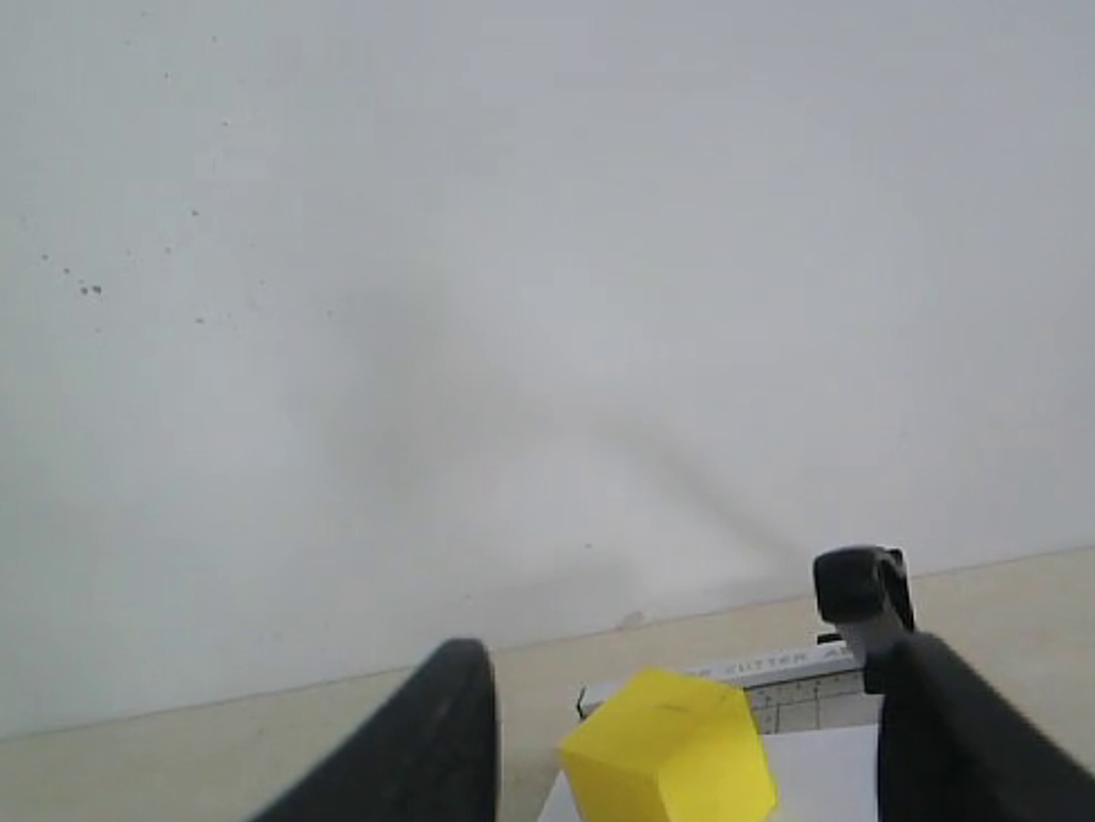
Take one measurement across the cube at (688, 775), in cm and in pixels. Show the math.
Real size ~ 8.3 cm
Endpoints: (583, 815), (761, 749)
Size in pixels = sqrt((761 - 583)**2 + (815 - 749)**2) = 190 px
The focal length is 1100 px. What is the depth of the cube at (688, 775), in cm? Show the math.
Distance from the camera = focal length * real size / size in pixels = 1100 * 8.3 / 190 = 48.1 cm
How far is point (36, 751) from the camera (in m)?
0.856
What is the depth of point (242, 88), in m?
0.671
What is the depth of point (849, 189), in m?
0.646
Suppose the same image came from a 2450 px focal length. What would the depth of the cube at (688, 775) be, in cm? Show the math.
Distance from the camera = focal length * real size / size in pixels = 2450 * 8.3 / 190 = 107.0 cm
